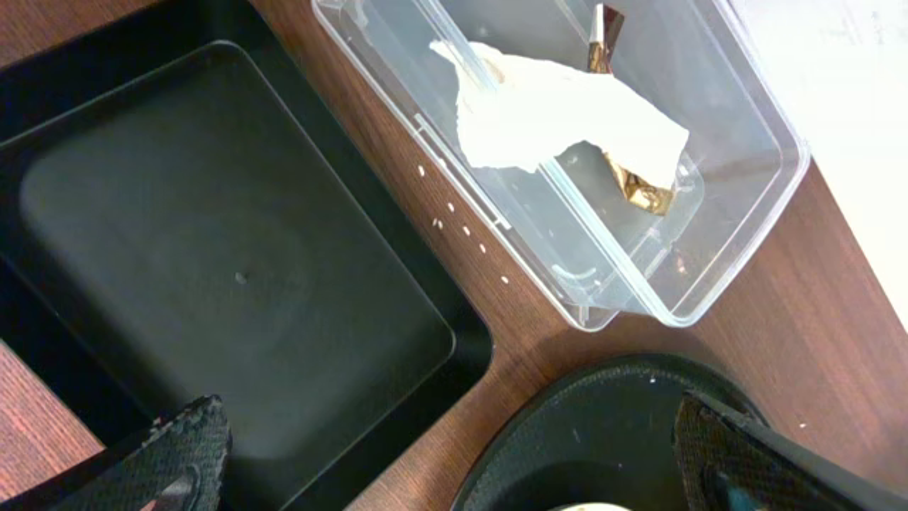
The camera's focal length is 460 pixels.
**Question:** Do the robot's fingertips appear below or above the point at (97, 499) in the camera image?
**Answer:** Above

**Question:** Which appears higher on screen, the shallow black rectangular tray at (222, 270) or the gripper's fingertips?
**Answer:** The shallow black rectangular tray at (222, 270)

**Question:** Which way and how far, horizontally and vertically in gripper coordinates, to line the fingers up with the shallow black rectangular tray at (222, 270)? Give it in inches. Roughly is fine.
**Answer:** Left 5 in, down 2 in

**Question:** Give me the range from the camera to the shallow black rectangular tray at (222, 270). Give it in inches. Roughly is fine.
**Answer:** 11 in

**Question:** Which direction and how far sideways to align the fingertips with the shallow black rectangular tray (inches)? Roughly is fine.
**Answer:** Left 5 in

